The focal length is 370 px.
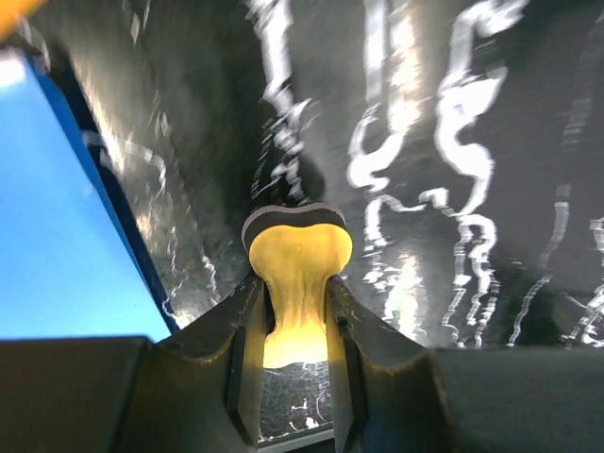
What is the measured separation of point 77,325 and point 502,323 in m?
0.233

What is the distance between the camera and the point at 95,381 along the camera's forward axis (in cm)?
3.2

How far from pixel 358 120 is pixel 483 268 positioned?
0.115 metres

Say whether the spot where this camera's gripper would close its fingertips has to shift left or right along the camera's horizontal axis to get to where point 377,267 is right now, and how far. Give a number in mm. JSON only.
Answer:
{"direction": "right", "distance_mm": 38}

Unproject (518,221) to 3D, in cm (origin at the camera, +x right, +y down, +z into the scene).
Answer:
(11.0, -0.4, 18.6)

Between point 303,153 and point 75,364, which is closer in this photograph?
point 75,364

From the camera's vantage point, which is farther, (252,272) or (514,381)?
(252,272)

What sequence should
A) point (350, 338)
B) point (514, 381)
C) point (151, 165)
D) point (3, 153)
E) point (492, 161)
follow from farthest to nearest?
point (492, 161) → point (151, 165) → point (3, 153) → point (350, 338) → point (514, 381)

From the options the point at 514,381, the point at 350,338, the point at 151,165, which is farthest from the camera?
the point at 151,165

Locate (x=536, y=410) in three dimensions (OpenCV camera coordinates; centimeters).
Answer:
(2.0, 1.5, 3.1)

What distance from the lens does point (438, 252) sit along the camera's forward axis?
0.609 feet

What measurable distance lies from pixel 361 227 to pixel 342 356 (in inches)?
3.74

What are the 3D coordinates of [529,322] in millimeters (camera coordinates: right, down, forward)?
(146, 59, 234)

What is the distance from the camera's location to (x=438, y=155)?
157 mm

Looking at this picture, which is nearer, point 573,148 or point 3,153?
point 3,153

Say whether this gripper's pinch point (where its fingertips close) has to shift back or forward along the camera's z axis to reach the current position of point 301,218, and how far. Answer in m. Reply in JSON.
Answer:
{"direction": "back", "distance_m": 0.023}

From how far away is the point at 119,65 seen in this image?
0.116 m

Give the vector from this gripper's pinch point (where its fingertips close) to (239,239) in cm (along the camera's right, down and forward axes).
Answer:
(-2.6, -1.5, 0.9)

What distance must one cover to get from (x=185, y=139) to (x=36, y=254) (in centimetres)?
6.8

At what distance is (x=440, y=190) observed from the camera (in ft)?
0.545

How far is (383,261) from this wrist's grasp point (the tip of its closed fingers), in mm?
53

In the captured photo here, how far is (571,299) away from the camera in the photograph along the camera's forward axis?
230mm

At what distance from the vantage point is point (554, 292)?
0.223m

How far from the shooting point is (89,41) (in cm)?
11.1

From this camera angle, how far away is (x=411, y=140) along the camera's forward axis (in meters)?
0.150

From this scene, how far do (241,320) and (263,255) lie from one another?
3.7 cm
